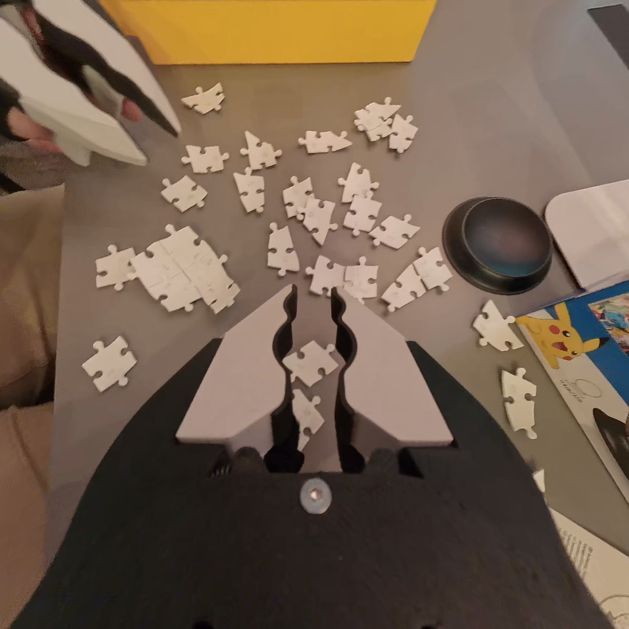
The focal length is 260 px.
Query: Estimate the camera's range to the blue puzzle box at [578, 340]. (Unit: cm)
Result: 16.6 cm.
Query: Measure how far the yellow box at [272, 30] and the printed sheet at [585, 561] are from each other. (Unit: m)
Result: 0.473 m.
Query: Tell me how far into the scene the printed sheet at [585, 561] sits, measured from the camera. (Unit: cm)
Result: 16.5 cm.
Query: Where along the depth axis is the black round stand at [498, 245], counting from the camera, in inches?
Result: 8.3 in.
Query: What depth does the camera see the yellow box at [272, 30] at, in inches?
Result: 9.6 in.
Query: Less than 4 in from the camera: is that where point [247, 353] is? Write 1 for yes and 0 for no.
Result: 1
